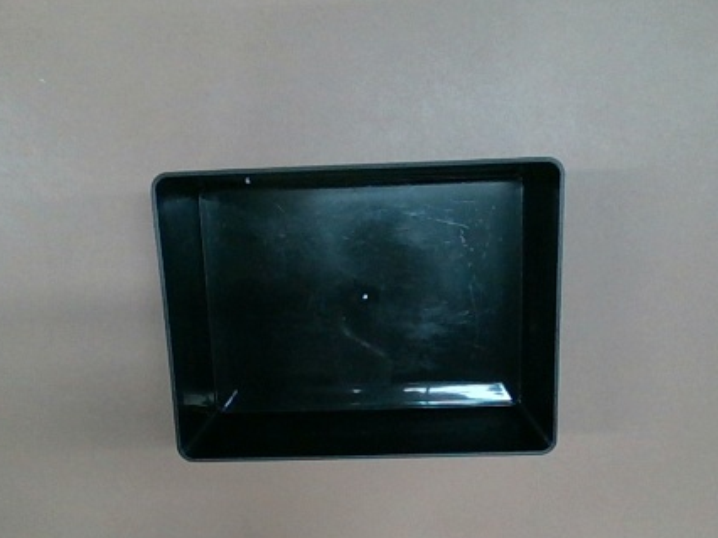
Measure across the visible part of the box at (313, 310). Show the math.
True size: about 32.2 cm
Edge pixels: (163, 314), (561, 306)
Size in the image = sqrt((561 - 163)^2 + (314 - 306)^2) = 398 px
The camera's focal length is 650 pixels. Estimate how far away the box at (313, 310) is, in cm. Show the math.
Distance from the camera = focal length * true size / size in the image = 650 * 32.2 / 398 = 52.6 cm
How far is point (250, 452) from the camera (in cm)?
56.0
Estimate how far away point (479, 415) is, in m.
0.616
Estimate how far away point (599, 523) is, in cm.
66.0
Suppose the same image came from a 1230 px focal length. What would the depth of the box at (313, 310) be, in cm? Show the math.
Distance from the camera = focal length * true size / size in the image = 1230 * 32.2 / 398 = 99.5 cm
